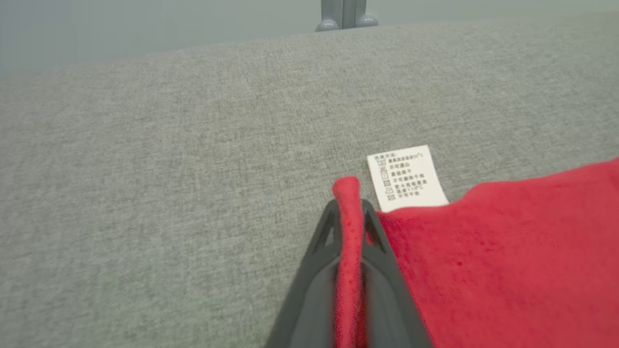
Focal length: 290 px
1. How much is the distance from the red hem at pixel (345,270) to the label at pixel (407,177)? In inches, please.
2.1 in
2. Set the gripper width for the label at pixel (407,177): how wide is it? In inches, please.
1.0 in
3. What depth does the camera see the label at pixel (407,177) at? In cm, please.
11.4 cm
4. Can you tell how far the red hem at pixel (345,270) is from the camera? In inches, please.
3.0 in
